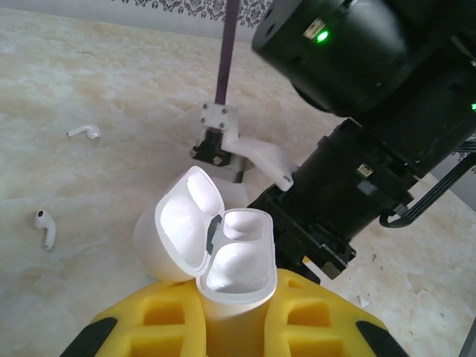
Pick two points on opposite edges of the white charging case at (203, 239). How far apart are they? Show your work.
Actual size: about 3.6 cm
Endpoints: (154, 206), (275, 289)
Size in the image = sqrt((275 - 154)^2 + (289 - 206)^2) = 147 px
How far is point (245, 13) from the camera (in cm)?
70.6
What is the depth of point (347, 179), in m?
0.16
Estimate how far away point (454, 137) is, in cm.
14.6
